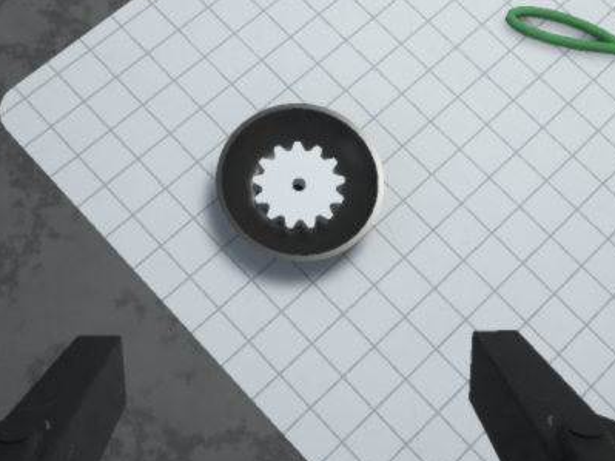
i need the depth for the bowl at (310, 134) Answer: 41.7cm
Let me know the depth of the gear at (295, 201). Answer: 39.7cm
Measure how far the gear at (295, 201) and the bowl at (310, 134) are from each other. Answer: 4.4cm
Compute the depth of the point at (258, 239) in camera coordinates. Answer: 38.9cm
